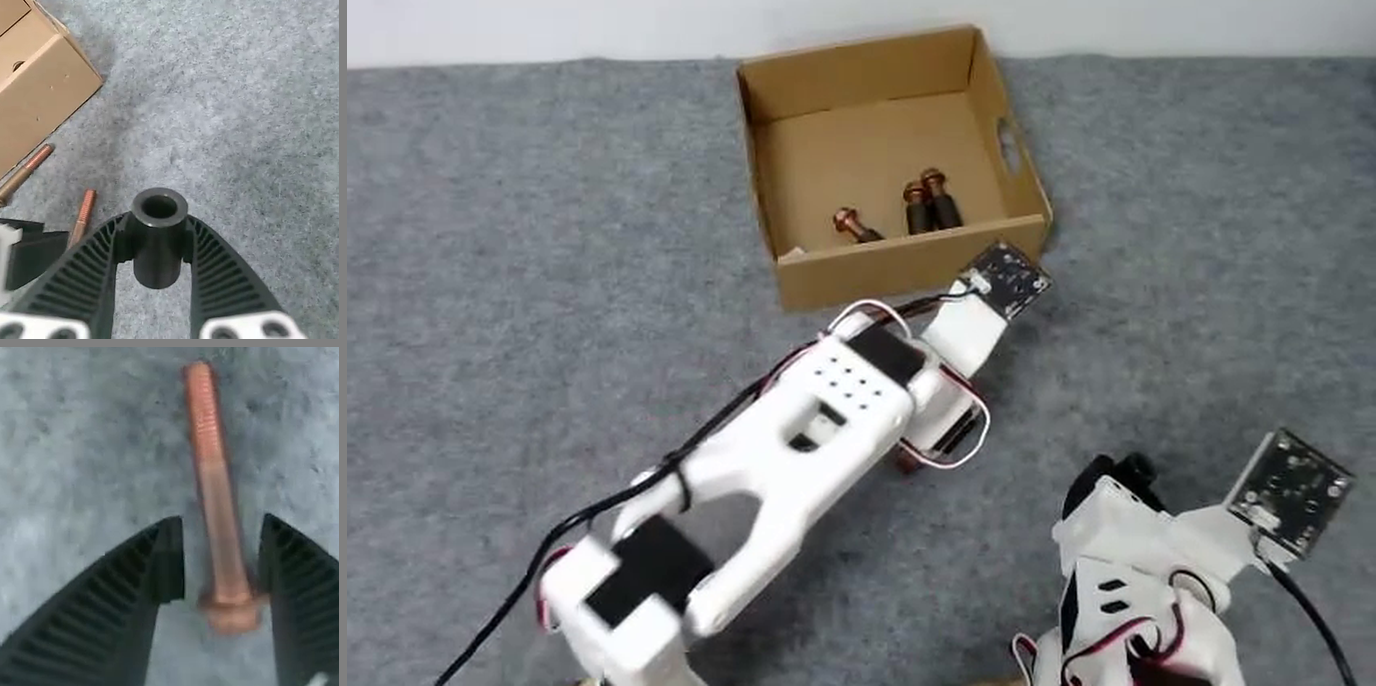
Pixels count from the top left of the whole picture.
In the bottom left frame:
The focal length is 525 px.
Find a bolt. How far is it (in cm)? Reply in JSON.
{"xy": [210, 474], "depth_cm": 14.6}
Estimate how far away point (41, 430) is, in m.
0.155
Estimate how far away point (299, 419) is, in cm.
15.3
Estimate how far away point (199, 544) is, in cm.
15.7
